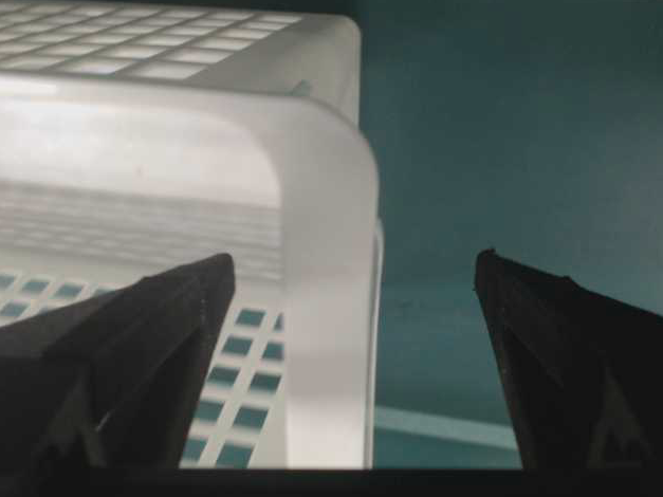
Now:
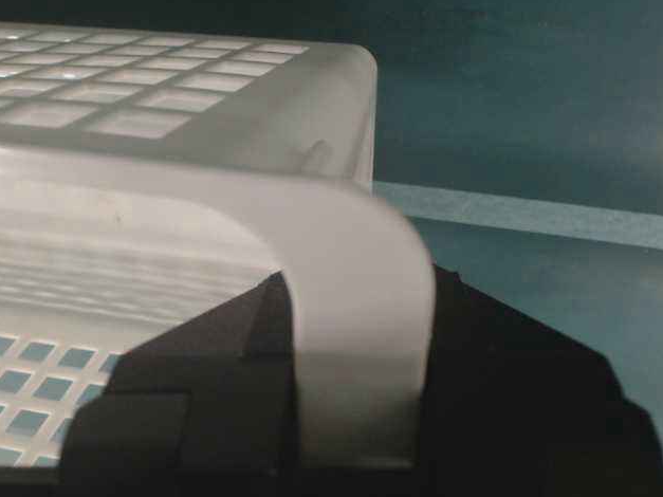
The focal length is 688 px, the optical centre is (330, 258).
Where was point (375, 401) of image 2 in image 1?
out of view
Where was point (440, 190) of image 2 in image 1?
[386, 410]
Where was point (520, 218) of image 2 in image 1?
[447, 428]
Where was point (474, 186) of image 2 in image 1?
[411, 408]
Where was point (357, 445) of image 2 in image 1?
out of view
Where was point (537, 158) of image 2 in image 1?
[455, 392]
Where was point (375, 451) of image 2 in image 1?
out of view
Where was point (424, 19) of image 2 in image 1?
hidden
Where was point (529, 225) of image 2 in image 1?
[454, 433]
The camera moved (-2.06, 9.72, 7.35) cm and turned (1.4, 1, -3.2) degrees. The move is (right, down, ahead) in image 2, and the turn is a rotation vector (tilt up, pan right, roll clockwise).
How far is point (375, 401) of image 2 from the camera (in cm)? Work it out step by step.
Match in image 1: out of view, so can't triangulate
Estimated depth ≈ 9.7 cm
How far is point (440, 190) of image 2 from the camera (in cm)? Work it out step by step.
Match in image 1: (386, 410)
Lens distortion: small
Without the rotation = (386, 410) rotated by (-1.4, -1, 3.2) degrees = (365, 430)
Parallax in y = 430 − 190 = 240 px
Pixels from centre = 430 − 258 = 172 px
Depth = (focal length × move down − pixels from centre × move ahead) / parallax = (688 × 9.72 − 172 × 7.35) / 240 = (6687.36 − 1264.2) / 240 = 5423.16 / 240 = 22.6 cm
